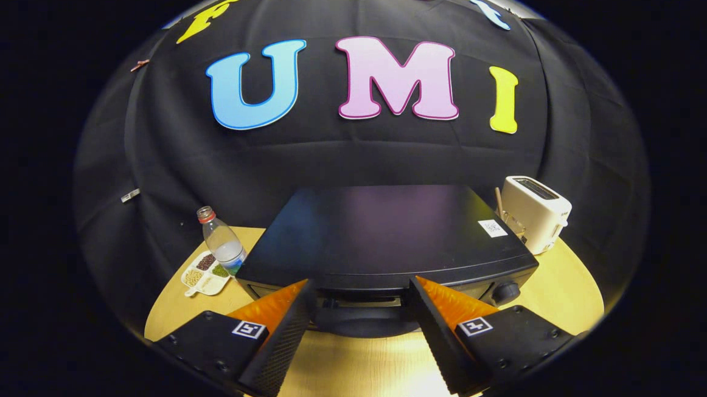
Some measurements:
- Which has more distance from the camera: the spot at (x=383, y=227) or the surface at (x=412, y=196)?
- the surface at (x=412, y=196)
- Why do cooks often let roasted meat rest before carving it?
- Resting helps the meat hold on to its juices, so less runs out when it is cut.
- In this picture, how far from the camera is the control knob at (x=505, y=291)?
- about 5.8 inches
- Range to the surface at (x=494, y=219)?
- about 9.1 inches
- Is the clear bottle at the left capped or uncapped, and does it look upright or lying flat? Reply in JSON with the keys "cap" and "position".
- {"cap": "uncapped", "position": "upright"}
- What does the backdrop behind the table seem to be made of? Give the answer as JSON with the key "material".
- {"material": "fabric"}
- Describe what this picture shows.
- A wide-angle view over a gripper's two jaws shows a black box-shaped appliance on a round table, with a bottle and a small dish to its left, a white toaster to its right, and colourful letters on a black curtain behind.
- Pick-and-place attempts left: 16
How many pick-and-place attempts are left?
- There are 16 pick-and-place attempts left.
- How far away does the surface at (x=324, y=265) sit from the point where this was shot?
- about 7.4 inches
